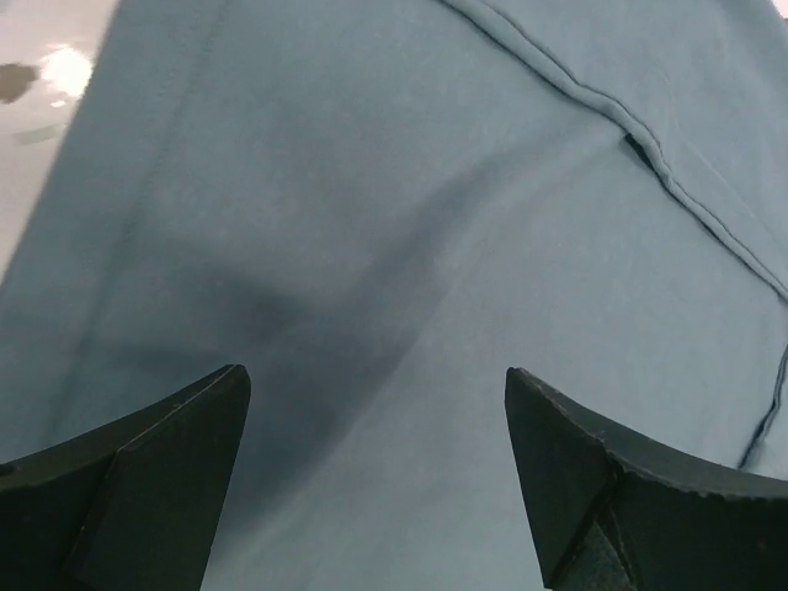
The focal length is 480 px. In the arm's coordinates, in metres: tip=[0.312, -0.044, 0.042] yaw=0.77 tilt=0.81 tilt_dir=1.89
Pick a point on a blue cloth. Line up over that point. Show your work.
Blue cloth: at (382, 203)
Where the gripper would land: (342, 355)
Gap right in the image ≈ 0.015 m
Gap up in the image ≈ 0.055 m
Image right, in the arm's axes = (cos(yaw), sin(yaw)) = (cos(0.77), sin(0.77)) = (0.718, 0.696)
Image up, in the arm's axes = (-sin(yaw), cos(yaw)) = (-0.696, 0.718)
Move = gap right · image right + gap up · image up = 0.015 · (0.718, 0.696) + 0.055 · (-0.696, 0.718) = (-0.028, 0.050) m
New position = tip + move = (0.312, -0.044) + (-0.028, 0.050) = (0.284, 0.006) m
Length of the move = √((-0.028)² + 0.050²) = 0.057 m
Lined up before moving (within 0.02 m)? 0.057 ≥ 0.02, so no
